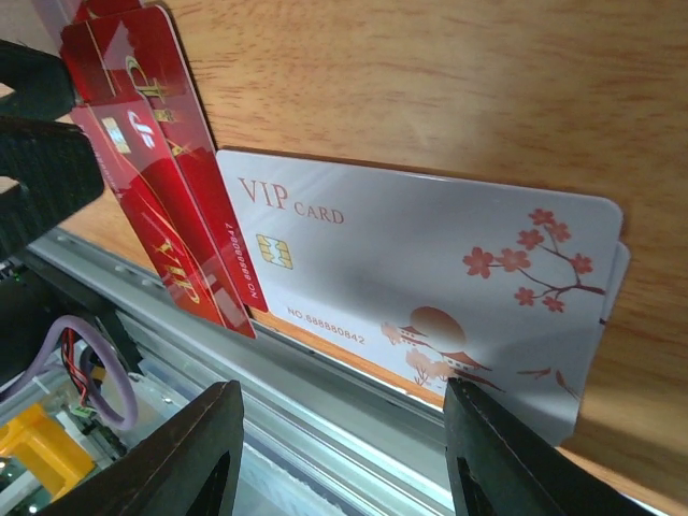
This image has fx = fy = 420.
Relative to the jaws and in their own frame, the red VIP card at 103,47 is 2 inches left, 3 inches up and 2 inches forward.
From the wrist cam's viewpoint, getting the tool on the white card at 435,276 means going up.
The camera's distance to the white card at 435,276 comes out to 3 inches.
